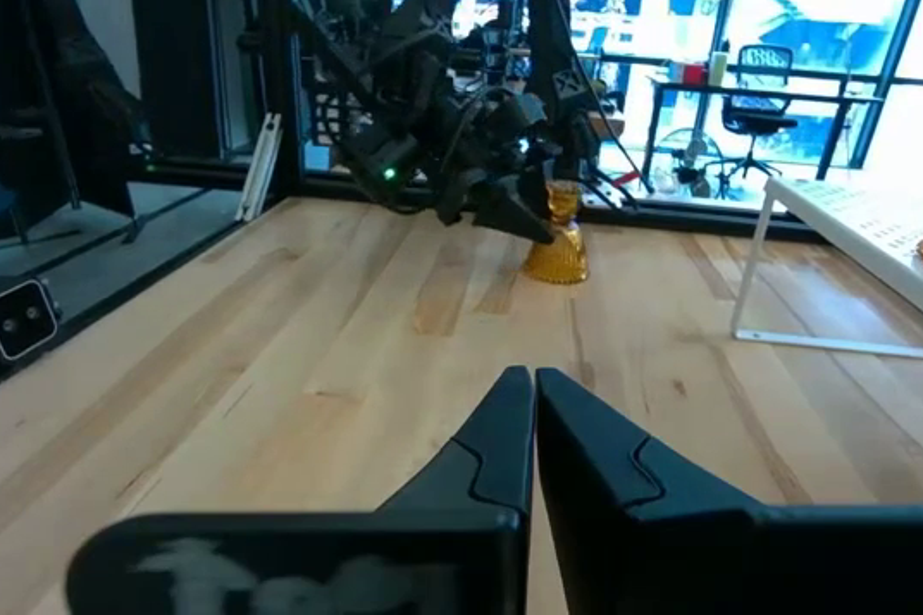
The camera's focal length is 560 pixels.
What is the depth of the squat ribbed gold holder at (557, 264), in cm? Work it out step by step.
Actual span ≈ 10.4 cm
Edges: (556, 181), (556, 283)
Apparent span = 283 - 181 = 102 px
Depth = focal length · actual span / apparent span = 560 · 10.4 / 102 = 57.1 cm
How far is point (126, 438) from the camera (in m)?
0.322
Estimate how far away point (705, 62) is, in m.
3.050
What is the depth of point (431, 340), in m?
0.444
